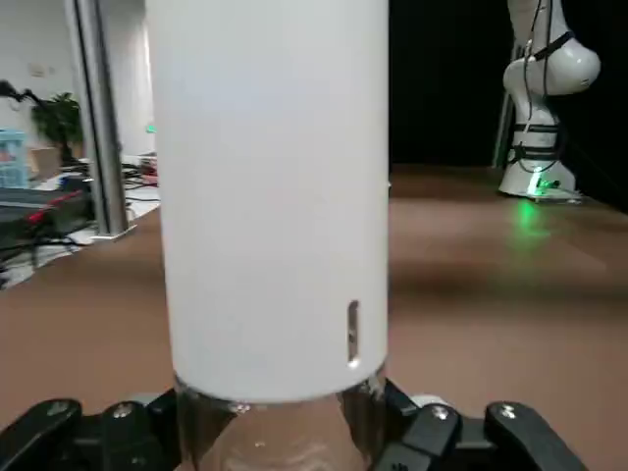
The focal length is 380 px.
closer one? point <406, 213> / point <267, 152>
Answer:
point <267, 152>
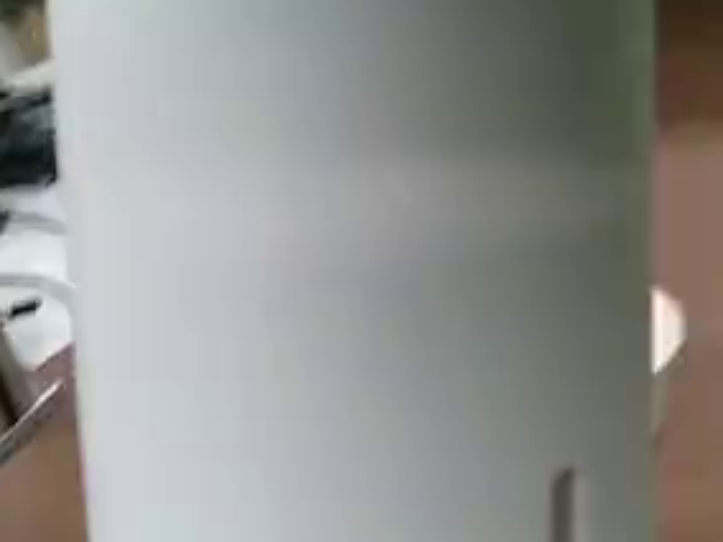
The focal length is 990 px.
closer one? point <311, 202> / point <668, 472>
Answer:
point <311, 202>
